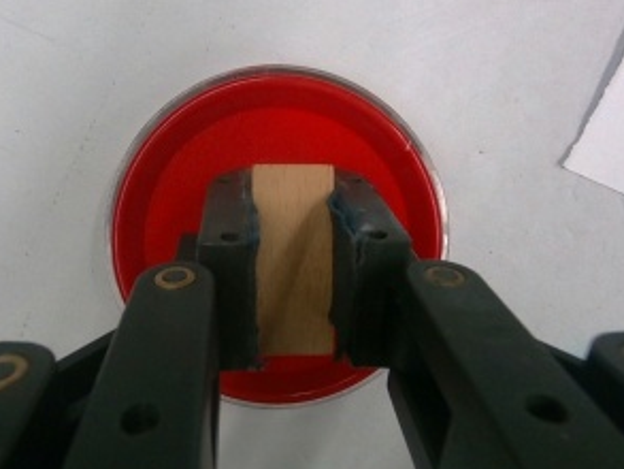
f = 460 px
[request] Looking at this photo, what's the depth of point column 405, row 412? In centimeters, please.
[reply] The camera is 7.6 cm from point column 405, row 412.
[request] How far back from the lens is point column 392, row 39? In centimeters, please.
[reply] It's 11.9 cm away.
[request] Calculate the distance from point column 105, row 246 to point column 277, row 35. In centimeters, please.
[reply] Approximately 7.0 cm.
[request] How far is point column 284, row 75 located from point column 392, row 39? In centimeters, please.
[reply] About 3.3 cm apart.
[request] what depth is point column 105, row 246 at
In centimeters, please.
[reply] 11.7 cm.
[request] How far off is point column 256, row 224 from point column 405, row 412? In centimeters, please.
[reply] 3.9 cm or so.
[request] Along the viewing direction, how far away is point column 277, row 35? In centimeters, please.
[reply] 11.6 cm from the camera.
